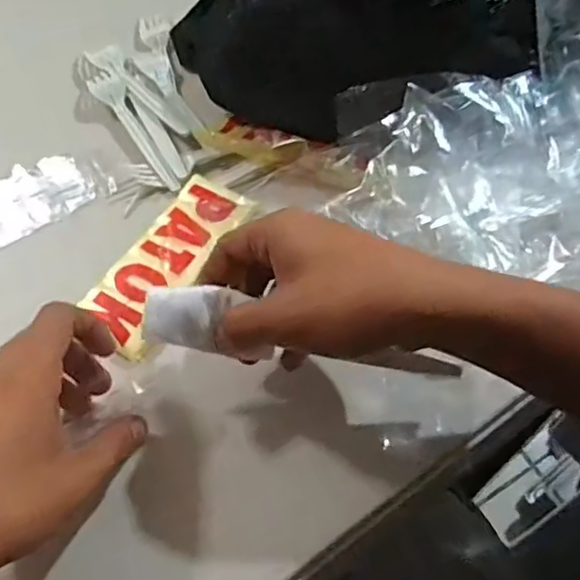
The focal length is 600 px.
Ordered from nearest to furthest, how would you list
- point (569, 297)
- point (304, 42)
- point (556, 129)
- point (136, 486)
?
point (569, 297), point (136, 486), point (556, 129), point (304, 42)

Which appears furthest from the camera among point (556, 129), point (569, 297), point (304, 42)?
point (304, 42)

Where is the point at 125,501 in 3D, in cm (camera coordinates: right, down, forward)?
(-8.4, 10.8, 30.8)

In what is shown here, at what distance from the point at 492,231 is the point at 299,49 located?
179 mm

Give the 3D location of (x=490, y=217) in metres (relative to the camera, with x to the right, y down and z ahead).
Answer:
(0.117, -0.042, 0.351)

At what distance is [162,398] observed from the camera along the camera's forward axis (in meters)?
0.34

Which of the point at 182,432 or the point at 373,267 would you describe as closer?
the point at 373,267

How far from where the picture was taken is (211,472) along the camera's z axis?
1.033ft

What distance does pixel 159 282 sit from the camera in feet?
1.21

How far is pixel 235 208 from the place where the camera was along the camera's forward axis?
398mm

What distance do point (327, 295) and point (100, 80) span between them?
317 mm

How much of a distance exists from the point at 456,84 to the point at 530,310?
0.647 feet

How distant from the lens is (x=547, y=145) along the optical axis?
1.191 ft

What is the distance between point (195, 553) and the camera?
0.29 meters

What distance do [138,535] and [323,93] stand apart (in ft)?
0.94

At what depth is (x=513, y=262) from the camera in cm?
33.3

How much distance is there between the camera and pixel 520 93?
379 millimetres

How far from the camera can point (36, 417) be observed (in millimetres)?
258

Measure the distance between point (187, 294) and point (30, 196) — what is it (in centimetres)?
19.9

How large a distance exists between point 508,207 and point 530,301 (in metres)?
0.14

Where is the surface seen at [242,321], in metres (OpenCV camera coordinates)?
(-0.021, 0.014, 0.267)
